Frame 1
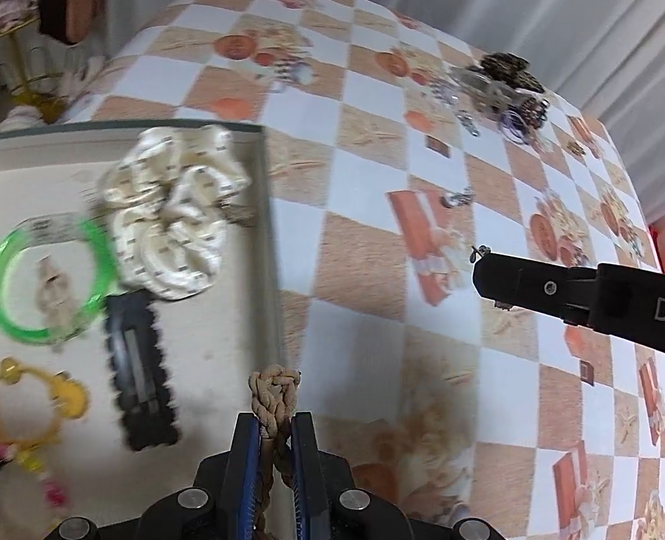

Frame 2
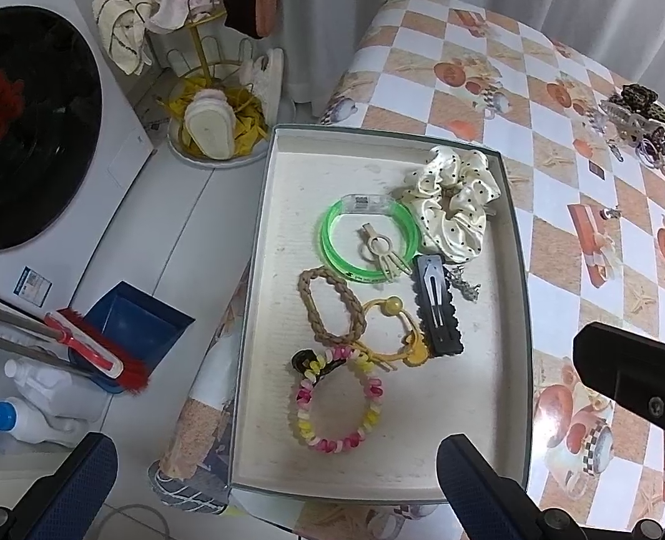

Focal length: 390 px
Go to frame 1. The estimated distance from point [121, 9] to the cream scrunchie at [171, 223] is 79.7 centimeters.
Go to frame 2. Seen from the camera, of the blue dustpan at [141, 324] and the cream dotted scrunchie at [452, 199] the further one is the blue dustpan.
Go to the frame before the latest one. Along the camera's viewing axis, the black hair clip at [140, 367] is 16.9 centimeters out.
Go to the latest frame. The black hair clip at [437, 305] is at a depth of 29.3 centimeters.
